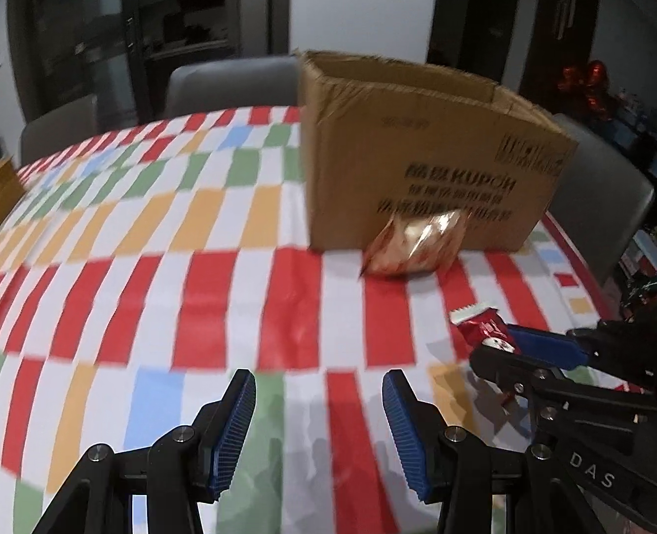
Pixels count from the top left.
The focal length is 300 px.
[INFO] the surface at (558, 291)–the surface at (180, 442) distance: 349 mm
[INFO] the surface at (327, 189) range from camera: 215 mm
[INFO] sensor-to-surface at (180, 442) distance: 63 mm
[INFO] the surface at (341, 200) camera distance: 224 mm
